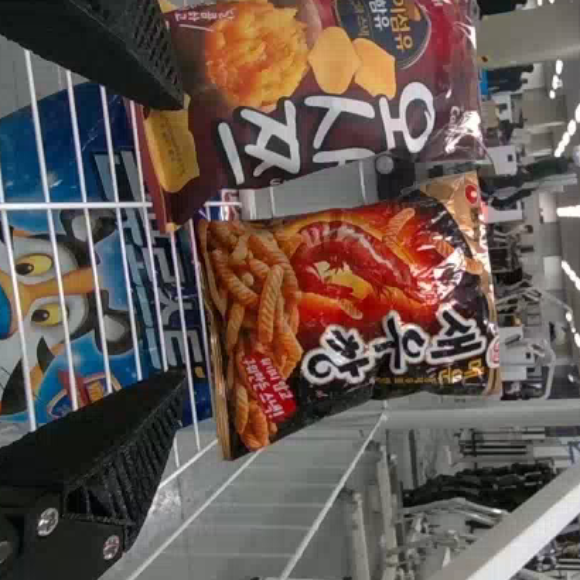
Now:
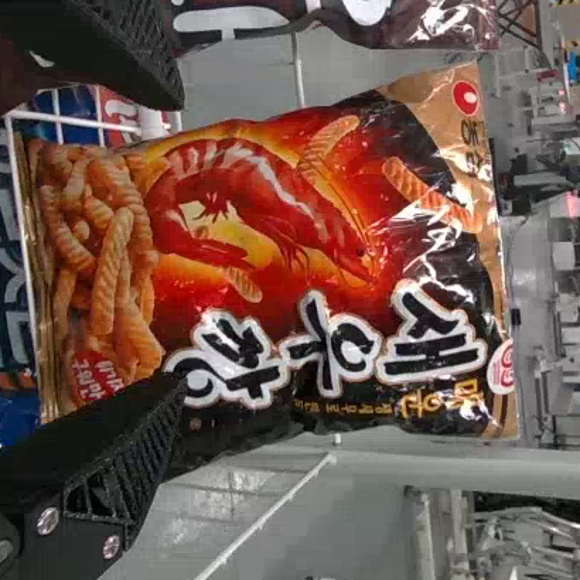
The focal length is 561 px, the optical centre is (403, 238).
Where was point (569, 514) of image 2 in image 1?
[491, 500]
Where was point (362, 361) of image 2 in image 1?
[418, 351]
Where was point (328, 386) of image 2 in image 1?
[398, 367]
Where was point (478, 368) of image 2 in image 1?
[481, 352]
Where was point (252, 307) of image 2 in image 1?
[355, 322]
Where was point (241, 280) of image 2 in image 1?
[348, 307]
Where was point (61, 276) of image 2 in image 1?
[233, 308]
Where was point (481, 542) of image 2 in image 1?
[410, 535]
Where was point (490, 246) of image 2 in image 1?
[486, 281]
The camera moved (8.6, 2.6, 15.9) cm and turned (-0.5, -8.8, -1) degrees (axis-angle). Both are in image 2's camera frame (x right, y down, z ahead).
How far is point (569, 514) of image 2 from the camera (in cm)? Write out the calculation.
Match in image 1: (491, 500)
Lens distortion: small
With the camera's turn undone = (491, 500) rotated by (0.5, 8.8, 1) degrees = (577, 506)
Disparity in x = 577 - 569 = 8 px, too small to triangulate
Estimated depth ≈ 355.1 cm
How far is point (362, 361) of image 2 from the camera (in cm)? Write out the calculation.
Match in image 1: (418, 351)
Lens distortion: small
With the camera's turn undone = (418, 351) rotated by (0.5, 8.8, 1) degrees = (503, 349)
Disparity in x = 503 - 362 = 141 px
Pixels from centre = 503 - 403 = 100 px
Depth = (focal length × move right - pixels from centre × move ahead) / disparity = (561 × 8.6 - 100 × 15.9) / 141 = (4824.6 - 1590) / 141 = 3234.6 / 141 = 22.9 cm
